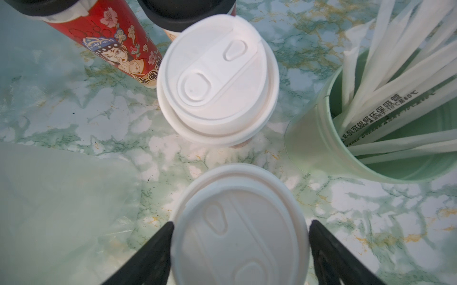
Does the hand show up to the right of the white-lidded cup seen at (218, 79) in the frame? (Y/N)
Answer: Y
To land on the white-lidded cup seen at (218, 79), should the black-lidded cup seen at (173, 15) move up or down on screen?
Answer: down
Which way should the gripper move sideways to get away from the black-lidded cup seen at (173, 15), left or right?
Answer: right
